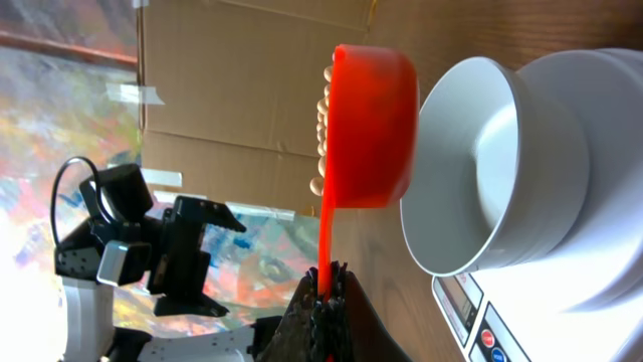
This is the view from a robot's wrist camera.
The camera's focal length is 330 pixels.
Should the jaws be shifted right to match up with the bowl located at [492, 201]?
Yep.
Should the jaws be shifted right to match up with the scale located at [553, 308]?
Yep.
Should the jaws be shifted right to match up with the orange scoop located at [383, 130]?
Yep.
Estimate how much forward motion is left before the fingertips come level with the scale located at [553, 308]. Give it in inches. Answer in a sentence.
Along where the gripper points, the separation between its tips and the scale located at [553, 308] is 2.0 inches.
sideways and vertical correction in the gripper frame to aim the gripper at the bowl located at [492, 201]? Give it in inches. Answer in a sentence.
It's 4.3 inches right and 1.0 inches down in the gripper's frame.
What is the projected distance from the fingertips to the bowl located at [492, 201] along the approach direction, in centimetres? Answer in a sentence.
Moving straight along its axis, the tool tip reaches the level of the bowl located at [492, 201] after 10.8 centimetres.
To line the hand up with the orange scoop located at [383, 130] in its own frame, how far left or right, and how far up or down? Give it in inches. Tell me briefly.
Move the gripper 0.7 inches right and 1.8 inches up.
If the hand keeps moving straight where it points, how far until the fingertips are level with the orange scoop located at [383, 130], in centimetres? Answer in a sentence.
The approach-axis offset between the TCP and the orange scoop located at [383, 130] is 2.1 centimetres.
